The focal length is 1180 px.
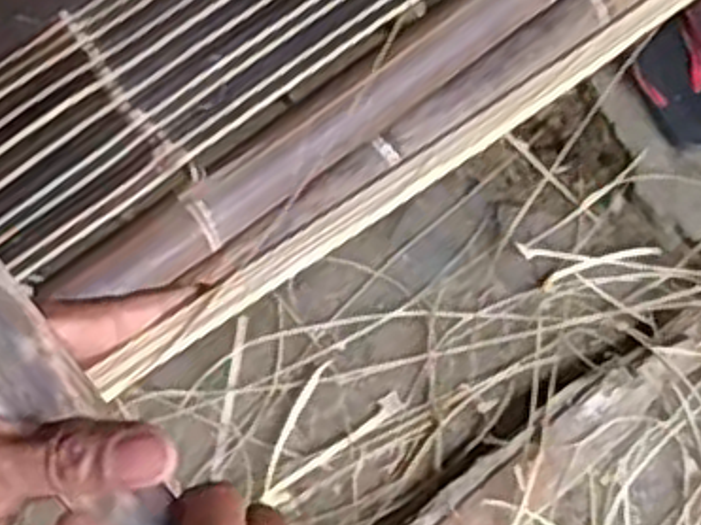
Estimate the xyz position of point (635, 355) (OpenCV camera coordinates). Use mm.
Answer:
(331, 109, 1340)

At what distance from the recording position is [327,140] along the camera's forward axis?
1.18 m

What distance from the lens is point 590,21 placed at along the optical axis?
1.37 meters

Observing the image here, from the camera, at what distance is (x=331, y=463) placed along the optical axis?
1.36 meters

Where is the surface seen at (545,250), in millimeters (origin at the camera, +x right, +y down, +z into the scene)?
(243, -14, 1450)

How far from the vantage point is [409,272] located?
1.45 m

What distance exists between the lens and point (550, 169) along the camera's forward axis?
149.6 cm

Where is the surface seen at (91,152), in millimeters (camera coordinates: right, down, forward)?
(-250, -106, 1171)

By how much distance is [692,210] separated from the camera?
1.45m

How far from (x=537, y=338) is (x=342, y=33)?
438mm

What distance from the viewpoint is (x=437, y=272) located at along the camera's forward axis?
145.0 centimetres

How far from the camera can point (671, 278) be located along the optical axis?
141.7cm

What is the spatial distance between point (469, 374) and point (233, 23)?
49.0cm

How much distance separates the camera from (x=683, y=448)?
133.6 centimetres
